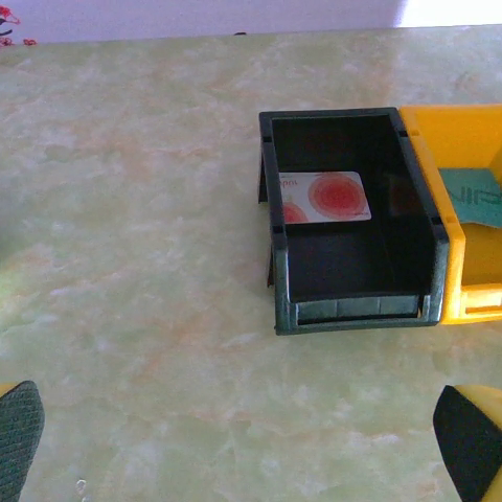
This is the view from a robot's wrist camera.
If this photo were mirrored horizontally, on which side of the gripper would the grey-green card at pixel (475, 195) appear, right or left?
Answer:
Left
Which way, right or left, is the wrong direction to pan the camera to centre the black bin at pixel (349, 307)?
Answer:
Left
